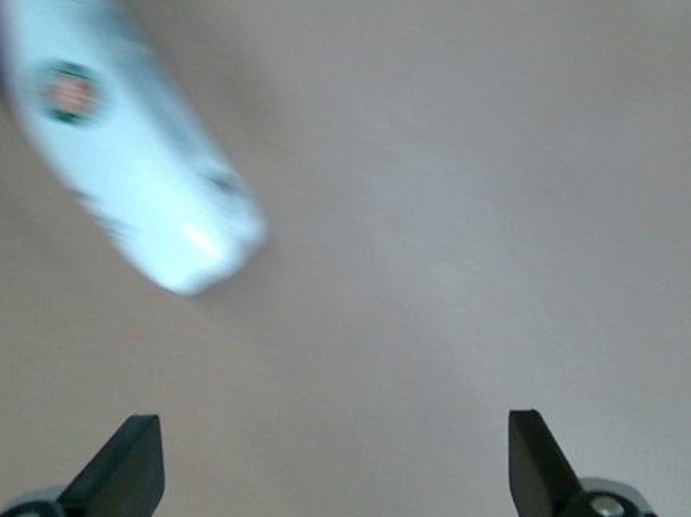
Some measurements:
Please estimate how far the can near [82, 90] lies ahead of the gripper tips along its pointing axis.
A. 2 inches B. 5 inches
B
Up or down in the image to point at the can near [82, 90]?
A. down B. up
B
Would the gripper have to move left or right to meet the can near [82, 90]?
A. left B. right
A
